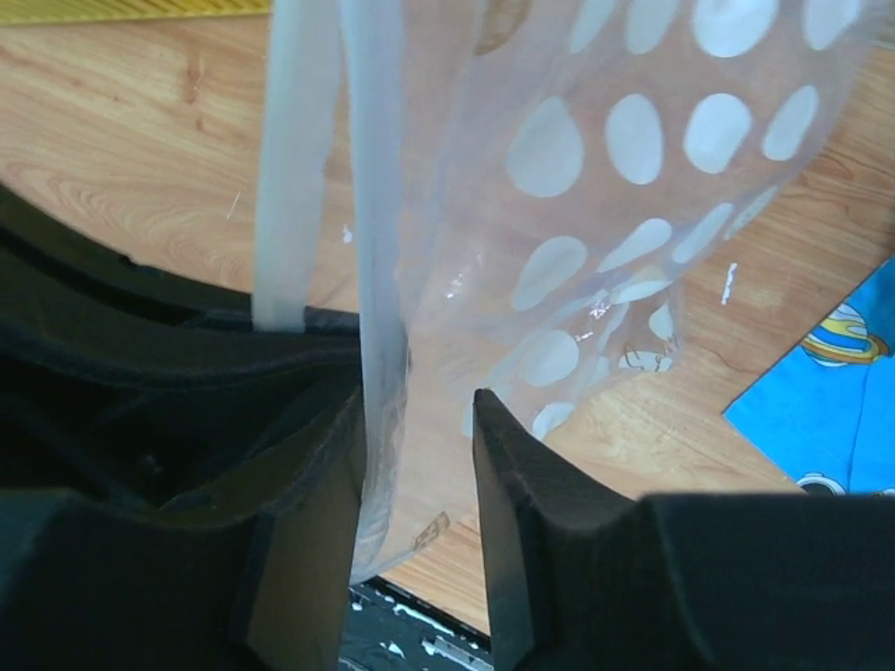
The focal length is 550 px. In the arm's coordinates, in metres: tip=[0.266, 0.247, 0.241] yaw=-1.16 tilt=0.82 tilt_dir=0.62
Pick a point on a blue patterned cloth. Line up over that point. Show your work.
Blue patterned cloth: at (818, 413)
Going straight down, the gripper lands at: (505, 338)
Offset right in the image ~ 0.193 m
Offset up in the image ~ -0.043 m
Image right, in the arm's axes = (cos(yaw), sin(yaw)) = (cos(-1.16), sin(-1.16)) = (0.399, -0.917)
Image up, in the arm's axes = (-sin(yaw), cos(yaw)) = (0.917, 0.399)
Move = offset right * image right + offset up * image up = 0.193 * (0.399, -0.917) + (-0.043) * (0.917, 0.399) = (0.038, -0.194) m
Target = tip + move = (0.266, 0.247) + (0.038, -0.194) = (0.304, 0.053) m
Length of the move = sqrt(0.038**2 + (-0.194)**2) = 0.198 m
Lined up before moving (within 0.02 m)? 0.198 >= 0.02, so no
